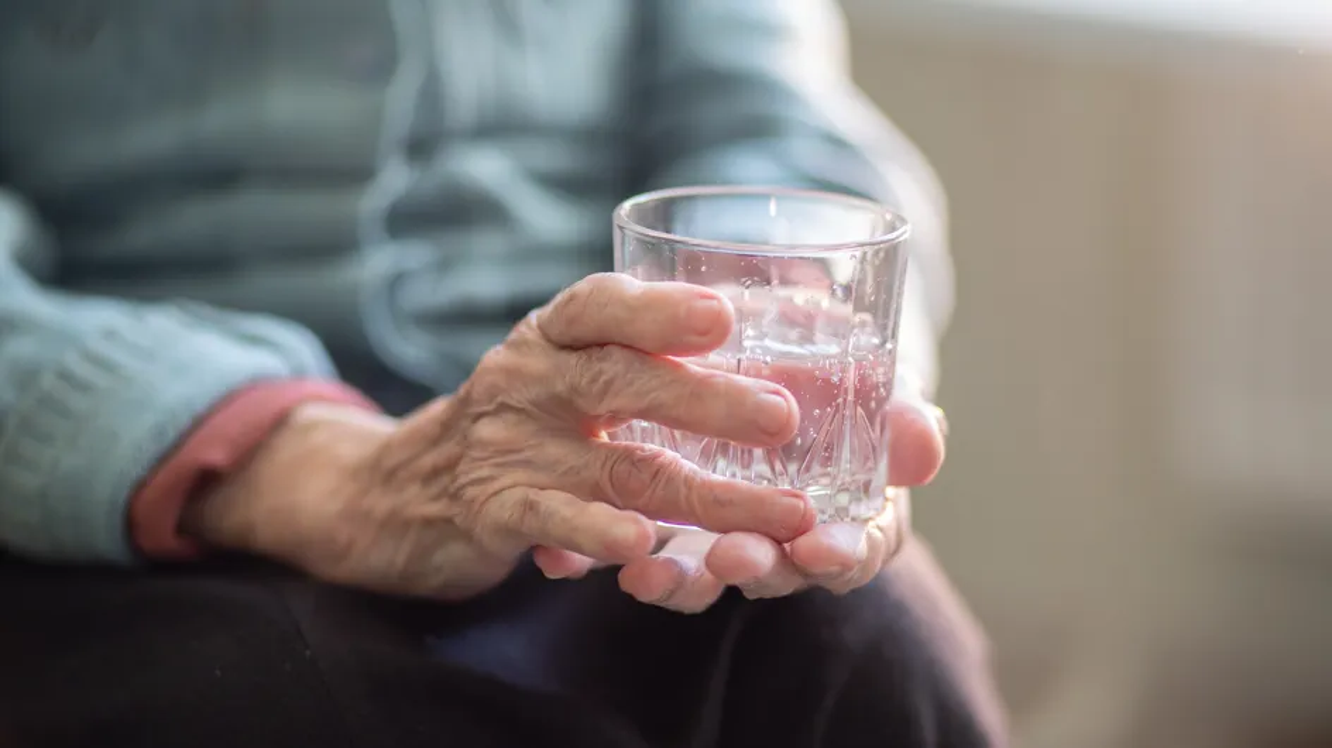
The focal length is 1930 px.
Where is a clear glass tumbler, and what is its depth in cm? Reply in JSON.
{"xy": [786, 326], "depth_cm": 53.4}
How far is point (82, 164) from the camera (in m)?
0.69
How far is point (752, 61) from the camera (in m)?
0.76
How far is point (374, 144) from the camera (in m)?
0.69
